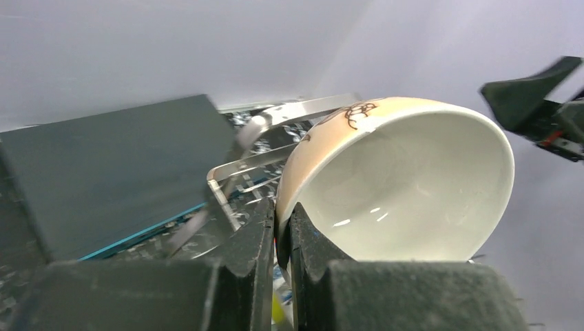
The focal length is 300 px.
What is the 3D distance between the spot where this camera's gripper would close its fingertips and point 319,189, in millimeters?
35

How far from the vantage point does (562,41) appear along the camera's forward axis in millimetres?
554

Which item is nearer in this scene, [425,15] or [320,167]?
[320,167]

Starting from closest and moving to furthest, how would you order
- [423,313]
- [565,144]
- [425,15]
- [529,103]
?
1. [423,313]
2. [565,144]
3. [529,103]
4. [425,15]

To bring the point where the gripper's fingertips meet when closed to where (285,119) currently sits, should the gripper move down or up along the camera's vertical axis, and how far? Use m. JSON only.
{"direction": "up", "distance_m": 0.066}

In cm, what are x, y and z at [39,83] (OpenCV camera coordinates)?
(-46.2, -15.8, 54.9)

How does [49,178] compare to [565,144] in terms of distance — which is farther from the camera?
[49,178]

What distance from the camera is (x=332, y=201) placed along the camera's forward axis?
0.600 ft

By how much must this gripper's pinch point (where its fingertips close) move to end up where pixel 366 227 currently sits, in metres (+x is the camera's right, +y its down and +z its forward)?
(0.052, 0.020, 0.038)

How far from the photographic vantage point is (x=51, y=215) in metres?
0.49

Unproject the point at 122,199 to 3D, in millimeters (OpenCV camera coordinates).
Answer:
(-307, 58, 555)

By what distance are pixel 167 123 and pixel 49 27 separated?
272 millimetres

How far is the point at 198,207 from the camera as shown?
0.61m

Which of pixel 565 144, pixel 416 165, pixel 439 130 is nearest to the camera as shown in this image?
pixel 439 130

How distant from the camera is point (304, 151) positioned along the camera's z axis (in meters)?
0.13

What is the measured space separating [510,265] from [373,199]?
73.9 cm

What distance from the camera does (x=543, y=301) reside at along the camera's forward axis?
67.4 cm

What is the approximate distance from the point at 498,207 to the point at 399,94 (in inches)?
28.91

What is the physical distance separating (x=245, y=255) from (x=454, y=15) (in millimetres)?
813

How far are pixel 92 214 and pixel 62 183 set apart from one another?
0.08 m

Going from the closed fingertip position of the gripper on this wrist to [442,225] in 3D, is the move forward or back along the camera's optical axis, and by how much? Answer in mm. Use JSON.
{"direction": "forward", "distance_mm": 25}

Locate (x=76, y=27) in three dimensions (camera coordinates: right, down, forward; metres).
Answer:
(-0.364, -0.245, 0.510)

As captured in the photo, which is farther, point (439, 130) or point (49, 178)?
point (49, 178)

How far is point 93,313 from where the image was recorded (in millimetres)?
30

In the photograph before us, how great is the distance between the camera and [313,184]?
0.566ft

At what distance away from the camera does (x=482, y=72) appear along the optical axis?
2.169 feet

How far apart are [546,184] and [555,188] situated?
16 millimetres
